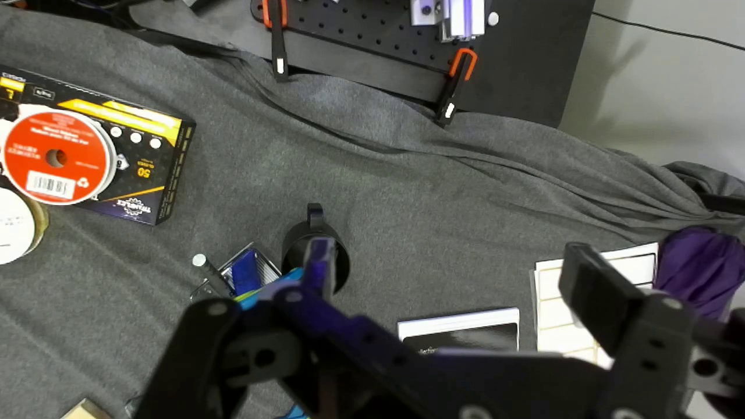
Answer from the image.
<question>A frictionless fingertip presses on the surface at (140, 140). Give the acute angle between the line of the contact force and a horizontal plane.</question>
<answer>89°</answer>
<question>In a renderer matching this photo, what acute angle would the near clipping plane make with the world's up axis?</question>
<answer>74°</answer>
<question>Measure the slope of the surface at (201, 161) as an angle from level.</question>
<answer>0°</answer>
